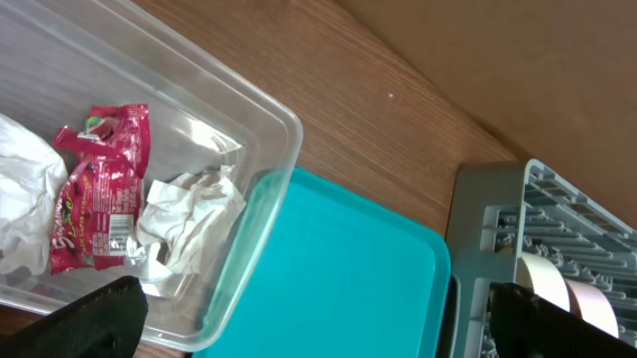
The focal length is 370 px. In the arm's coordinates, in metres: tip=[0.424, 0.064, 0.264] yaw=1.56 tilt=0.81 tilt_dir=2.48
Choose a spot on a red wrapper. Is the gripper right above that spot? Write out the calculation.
Red wrapper: pixel (100, 201)
Where the gripper would land: (159, 245)
Error right in the picture ≈ -0.045 m
Error up in the picture ≈ 0.034 m
Picture right, in the arm's axes = (cos(yaw), sin(yaw)) = (cos(1.56), sin(1.56)) = (0.011, 1.000)
Picture up, in the arm's axes = (-sin(yaw), cos(yaw)) = (-1.000, 0.011)
Move = error right × picture right + error up × picture up = -0.045 × (0.011, 1.000) + 0.034 × (-1.000, 0.011) = (-0.034, -0.045) m
New position = tip + move = (0.424, 0.064) + (-0.034, -0.045) = (0.390, 0.019) m
Length of the move = √((-0.034)² + (-0.045)²) = 0.056 m
Lined up (within 0.02 m)? 0.056 ≥ 0.02, so no
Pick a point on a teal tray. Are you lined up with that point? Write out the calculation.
Teal tray: pixel (339, 308)
Where the gripper would land: (159, 245)
Error right in the picture ≈ 0.199 m
Error up in the picture ≈ -0.074 m
Picture right, in the arm's axes = (cos(yaw), sin(yaw)) = (cos(1.56), sin(1.56)) = (0.011, 1.000)
Picture up, in the arm's axes = (-sin(yaw), cos(yaw)) = (-1.000, 0.011)
Move = error right × picture right + error up × picture up = 0.199 × (0.011, 1.000) + (-0.074) × (-1.000, 0.011) = (0.076, 0.198) m
New position = tip + move = (0.424, 0.064) + (0.076, 0.198) = (0.500, 0.262) m
Length of the move = √(0.076² + 0.198²) = 0.212 m
Lined up (within 0.02 m)? 0.212 ≥ 0.02, so no
